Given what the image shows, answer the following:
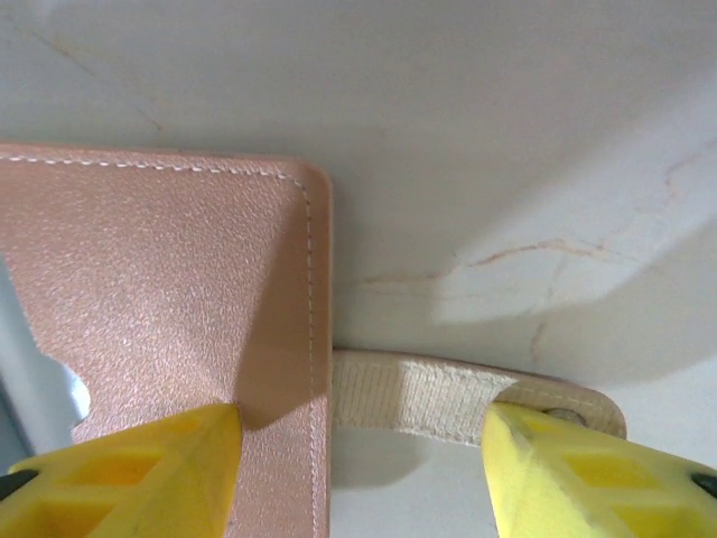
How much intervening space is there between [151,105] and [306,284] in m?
0.039

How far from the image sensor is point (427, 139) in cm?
7.1

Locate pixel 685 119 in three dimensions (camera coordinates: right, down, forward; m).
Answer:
(0.051, -0.023, 0.067)

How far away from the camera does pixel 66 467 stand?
0.065m

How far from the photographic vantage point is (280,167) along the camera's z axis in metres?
0.072

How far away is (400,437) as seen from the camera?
0.103 metres

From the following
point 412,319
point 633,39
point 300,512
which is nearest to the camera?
point 633,39

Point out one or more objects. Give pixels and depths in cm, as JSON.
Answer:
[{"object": "cream strap", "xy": [426, 397], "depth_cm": 9.7}]

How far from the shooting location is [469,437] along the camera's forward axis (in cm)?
10.2

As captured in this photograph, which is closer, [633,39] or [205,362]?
[633,39]

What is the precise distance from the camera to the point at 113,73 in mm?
69

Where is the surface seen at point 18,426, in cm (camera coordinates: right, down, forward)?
(-8.0, 3.7, 10.3)

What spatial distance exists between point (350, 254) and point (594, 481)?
56 millimetres

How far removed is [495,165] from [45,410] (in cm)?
10.9

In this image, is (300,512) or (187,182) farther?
(300,512)

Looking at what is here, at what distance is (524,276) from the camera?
0.267ft

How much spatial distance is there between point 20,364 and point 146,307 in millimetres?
35

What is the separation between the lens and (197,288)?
0.082m
